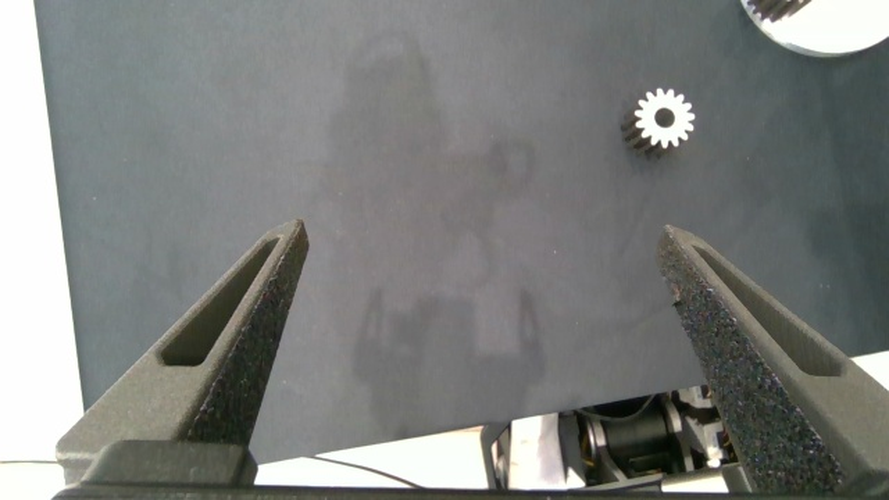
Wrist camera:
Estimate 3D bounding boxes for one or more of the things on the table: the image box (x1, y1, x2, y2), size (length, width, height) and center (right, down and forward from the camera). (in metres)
1. small metal gear: [621, 89, 695, 156], [0.042, 0.040, 0.025], [0.156, -0.092, 0.331] m

